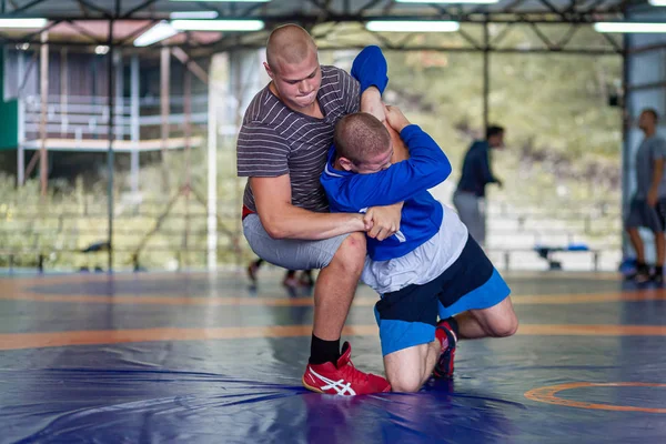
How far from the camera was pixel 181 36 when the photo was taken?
14.1 meters

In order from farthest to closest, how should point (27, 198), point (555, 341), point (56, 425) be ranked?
point (27, 198) → point (555, 341) → point (56, 425)

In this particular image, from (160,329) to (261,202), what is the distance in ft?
6.25

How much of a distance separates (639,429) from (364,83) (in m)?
1.41

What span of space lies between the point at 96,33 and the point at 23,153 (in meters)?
3.17

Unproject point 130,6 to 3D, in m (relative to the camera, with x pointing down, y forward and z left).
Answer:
(-2.68, 11.74, 2.51)

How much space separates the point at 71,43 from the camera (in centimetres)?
1130

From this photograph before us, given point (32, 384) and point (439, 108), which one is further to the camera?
point (439, 108)

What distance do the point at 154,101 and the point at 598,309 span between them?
9.89 meters

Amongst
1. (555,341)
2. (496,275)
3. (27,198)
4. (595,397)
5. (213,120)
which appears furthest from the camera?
(213,120)

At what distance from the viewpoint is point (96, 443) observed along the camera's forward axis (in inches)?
81.4

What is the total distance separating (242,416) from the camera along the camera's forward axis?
2367 mm

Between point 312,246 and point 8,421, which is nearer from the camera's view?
point 8,421

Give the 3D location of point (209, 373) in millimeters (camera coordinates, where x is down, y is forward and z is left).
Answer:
(498, 3111, 407)

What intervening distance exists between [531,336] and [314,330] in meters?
1.60

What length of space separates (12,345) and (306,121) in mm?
1746

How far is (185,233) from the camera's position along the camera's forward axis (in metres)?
12.8

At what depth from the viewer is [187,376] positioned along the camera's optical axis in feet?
9.98

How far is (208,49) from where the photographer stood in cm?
1474

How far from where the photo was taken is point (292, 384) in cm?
291

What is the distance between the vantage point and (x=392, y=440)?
83.1 inches

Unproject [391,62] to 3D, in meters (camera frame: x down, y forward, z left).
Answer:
(-2.79, 16.56, -1.02)

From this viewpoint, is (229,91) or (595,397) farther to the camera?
(229,91)
